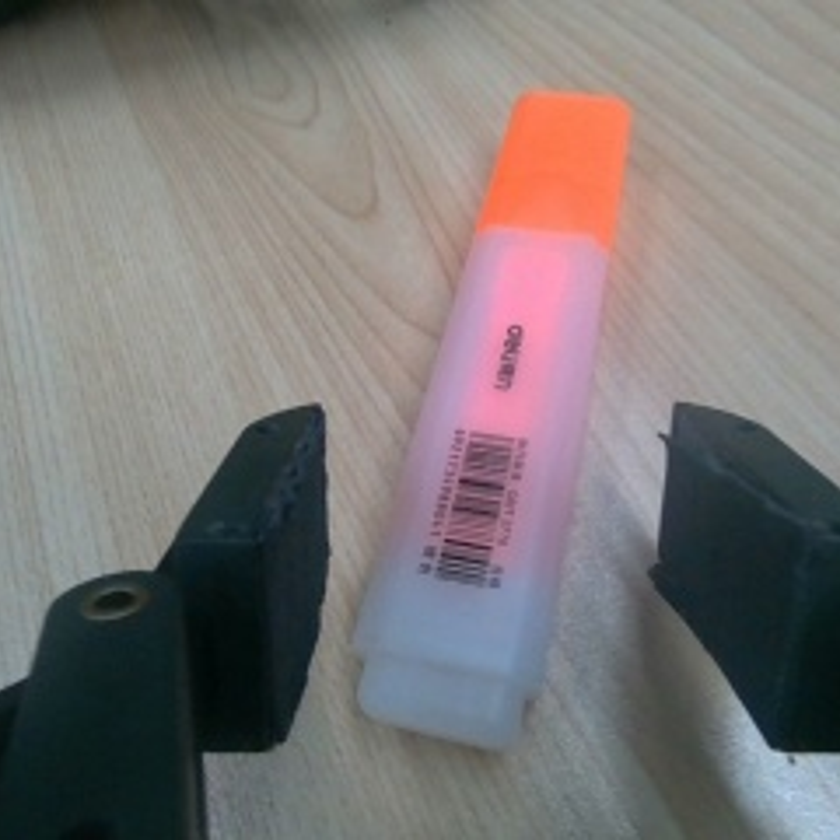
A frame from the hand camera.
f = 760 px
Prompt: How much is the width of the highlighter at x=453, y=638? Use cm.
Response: Probably around 2.4 centimeters.

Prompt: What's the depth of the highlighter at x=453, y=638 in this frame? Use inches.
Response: It's about 3.9 inches away.

